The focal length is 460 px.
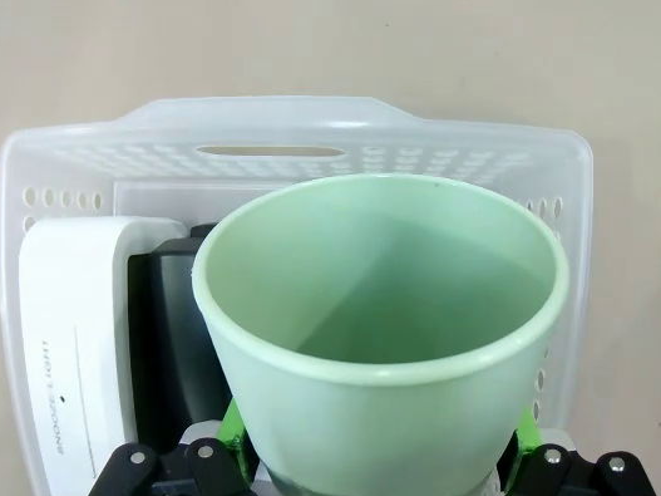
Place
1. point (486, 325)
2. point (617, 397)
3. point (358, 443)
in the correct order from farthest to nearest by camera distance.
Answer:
1. point (617, 397)
2. point (486, 325)
3. point (358, 443)

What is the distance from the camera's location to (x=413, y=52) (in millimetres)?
195

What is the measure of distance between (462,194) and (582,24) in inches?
5.84

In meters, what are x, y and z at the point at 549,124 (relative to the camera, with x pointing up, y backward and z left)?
(0.055, -0.183, -0.097)

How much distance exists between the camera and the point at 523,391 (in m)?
0.075

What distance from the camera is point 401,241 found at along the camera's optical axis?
0.117 m

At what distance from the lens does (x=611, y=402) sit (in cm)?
18.0

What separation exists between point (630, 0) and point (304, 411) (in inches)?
9.34

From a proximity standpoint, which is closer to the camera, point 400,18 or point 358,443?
point 358,443

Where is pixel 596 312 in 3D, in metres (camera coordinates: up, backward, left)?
(-0.029, -0.182, -0.120)

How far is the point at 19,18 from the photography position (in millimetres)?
249

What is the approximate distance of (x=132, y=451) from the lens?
92mm

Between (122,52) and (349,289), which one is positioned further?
(122,52)

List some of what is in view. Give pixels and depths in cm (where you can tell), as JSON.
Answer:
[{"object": "black stapler", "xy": [171, 338], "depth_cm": 14.6}, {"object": "white box", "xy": [75, 363], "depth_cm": 14.1}, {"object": "basket", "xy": [65, 158]}, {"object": "cup", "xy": [385, 338], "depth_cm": 13.2}]

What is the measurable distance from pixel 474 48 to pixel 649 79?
89 mm

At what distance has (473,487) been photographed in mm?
90

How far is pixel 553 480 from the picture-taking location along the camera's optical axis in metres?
0.082

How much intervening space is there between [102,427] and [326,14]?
0.667ft
